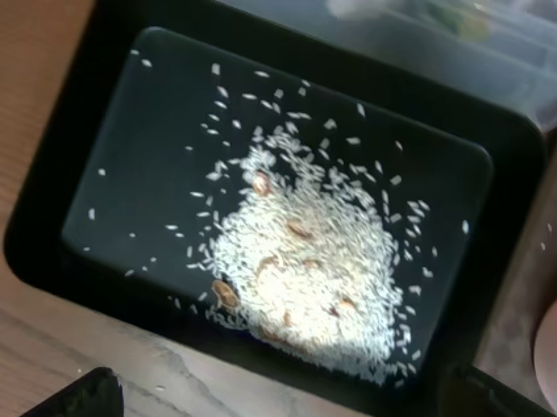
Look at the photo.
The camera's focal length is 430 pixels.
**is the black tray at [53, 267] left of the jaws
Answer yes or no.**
Yes

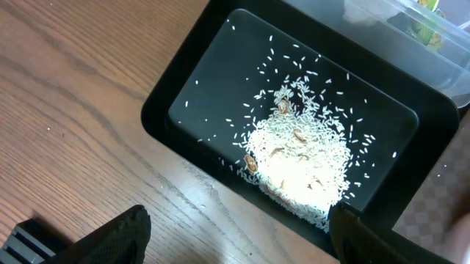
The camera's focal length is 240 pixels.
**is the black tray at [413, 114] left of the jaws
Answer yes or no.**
No

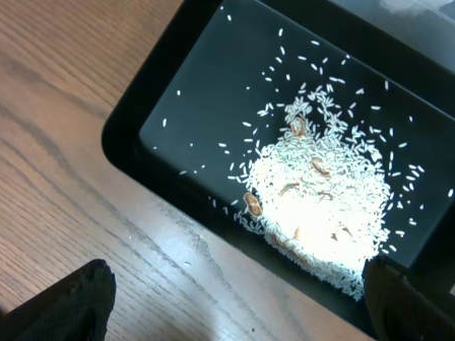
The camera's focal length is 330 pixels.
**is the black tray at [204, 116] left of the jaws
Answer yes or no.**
Yes

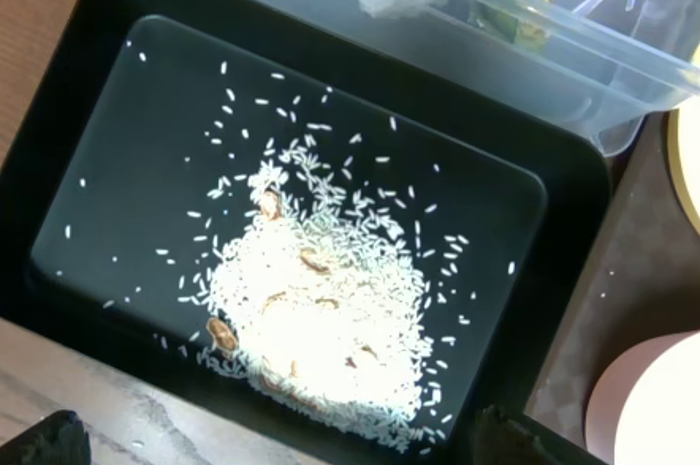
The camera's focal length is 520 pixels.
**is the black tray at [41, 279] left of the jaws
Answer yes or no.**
Yes

